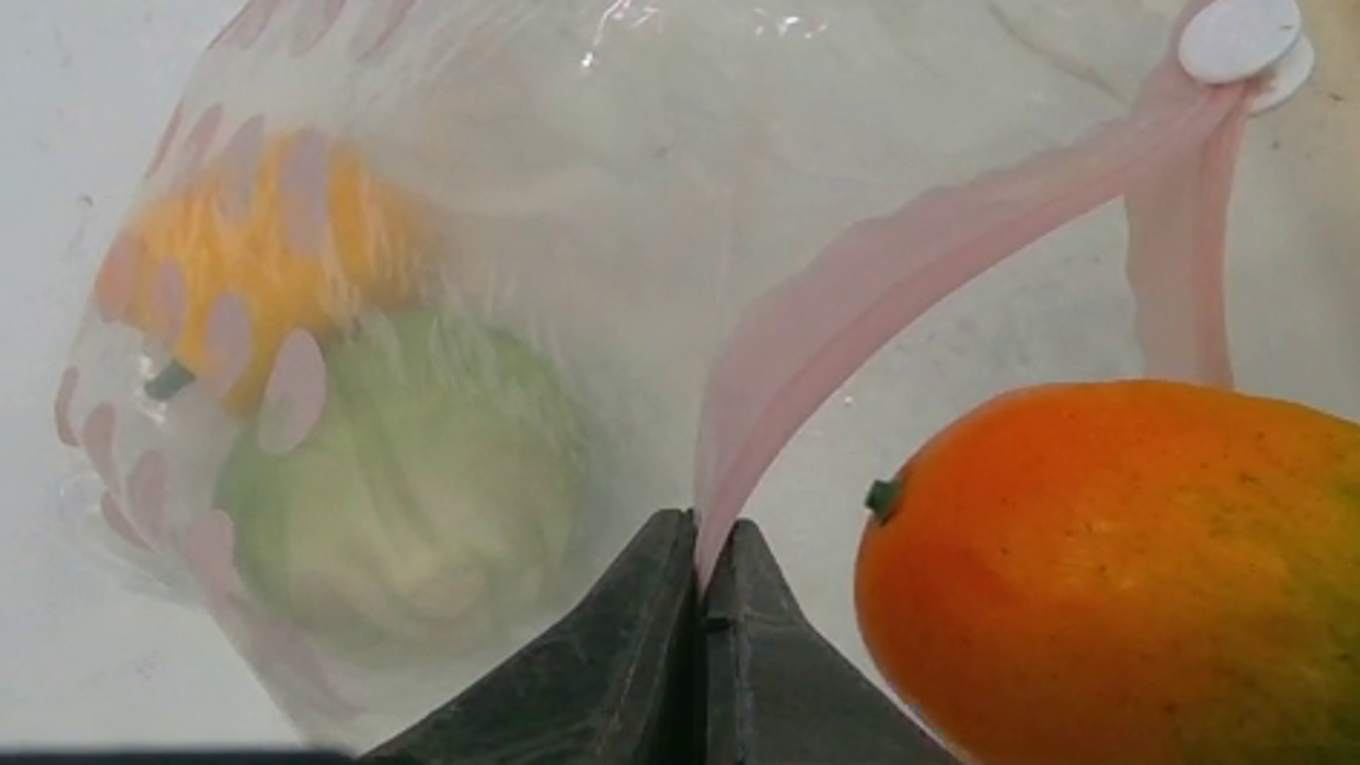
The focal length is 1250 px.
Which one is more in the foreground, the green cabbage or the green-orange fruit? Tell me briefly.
Should be the green-orange fruit.

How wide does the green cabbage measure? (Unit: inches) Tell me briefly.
roughly 4.5 inches

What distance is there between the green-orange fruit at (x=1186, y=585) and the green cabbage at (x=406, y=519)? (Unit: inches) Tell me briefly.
Just about 11.0 inches.

